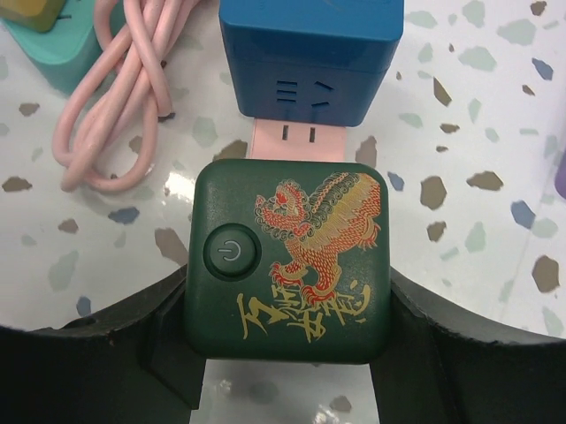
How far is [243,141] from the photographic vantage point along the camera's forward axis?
0.628 feet

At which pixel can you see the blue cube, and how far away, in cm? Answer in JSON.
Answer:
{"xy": [309, 53], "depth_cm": 11.7}

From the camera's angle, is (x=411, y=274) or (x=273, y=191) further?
(x=411, y=274)

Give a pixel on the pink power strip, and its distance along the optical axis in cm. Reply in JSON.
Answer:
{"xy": [296, 136], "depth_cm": 16.4}

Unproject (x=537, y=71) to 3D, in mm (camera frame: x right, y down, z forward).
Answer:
(146, -86, 203)

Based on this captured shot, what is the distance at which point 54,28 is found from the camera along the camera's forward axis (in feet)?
0.56

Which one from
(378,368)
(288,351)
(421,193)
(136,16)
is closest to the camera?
(288,351)

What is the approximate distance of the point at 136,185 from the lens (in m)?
0.18

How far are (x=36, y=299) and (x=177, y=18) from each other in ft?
0.52

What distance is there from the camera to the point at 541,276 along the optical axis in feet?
0.59

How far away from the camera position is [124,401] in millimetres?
70

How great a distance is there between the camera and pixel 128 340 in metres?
0.07

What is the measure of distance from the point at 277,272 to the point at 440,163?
0.453 ft

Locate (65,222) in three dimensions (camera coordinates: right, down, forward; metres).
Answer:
(-0.118, 0.003, 0.181)

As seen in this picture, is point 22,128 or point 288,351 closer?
point 288,351

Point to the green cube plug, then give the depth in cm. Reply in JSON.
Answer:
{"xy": [287, 260], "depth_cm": 9.3}

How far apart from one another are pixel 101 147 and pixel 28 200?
0.06 meters

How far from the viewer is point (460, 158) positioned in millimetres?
191

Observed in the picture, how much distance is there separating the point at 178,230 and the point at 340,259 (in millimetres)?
112

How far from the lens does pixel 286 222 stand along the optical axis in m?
0.10
